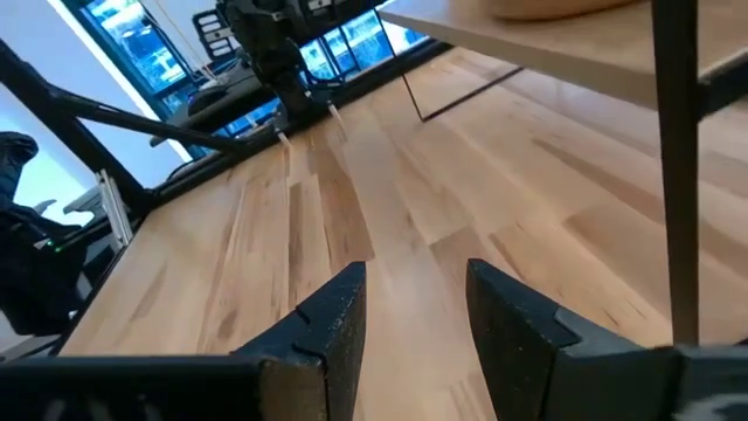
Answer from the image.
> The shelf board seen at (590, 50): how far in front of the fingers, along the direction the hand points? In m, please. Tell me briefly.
Close to 0.042 meters.
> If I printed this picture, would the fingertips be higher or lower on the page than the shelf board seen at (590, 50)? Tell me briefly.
The fingertips are lower in the picture.
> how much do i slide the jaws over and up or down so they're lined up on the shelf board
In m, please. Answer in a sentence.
It needs 0.060 meters to the right and 0.062 meters up.
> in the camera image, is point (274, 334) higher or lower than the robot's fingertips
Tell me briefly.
Point (274, 334) is lower in the camera image.
